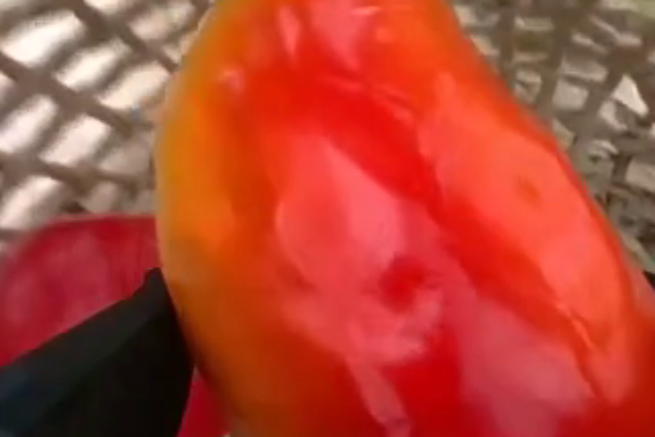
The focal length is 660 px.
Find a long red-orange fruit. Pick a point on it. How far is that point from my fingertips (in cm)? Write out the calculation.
Where the fingertips would meet: pixel (420, 294), depth ≈ 10.9 cm
Long red-orange fruit: pixel (427, 327), depth ≈ 7.4 cm
Ahead = object depth − fingertip depth = 7.4 − 10.9 = -3.5 cm
Right of the fingertips ≈ -0.3 cm
Down from the fingertips ≈ -0.2 cm
Distance = √(ahead² + right² + down²) = √((-3.5)² + (-0.3)² + (-0.2)²) = 3.5 cm
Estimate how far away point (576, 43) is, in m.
0.228
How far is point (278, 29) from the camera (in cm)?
8.6
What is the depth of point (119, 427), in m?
0.074
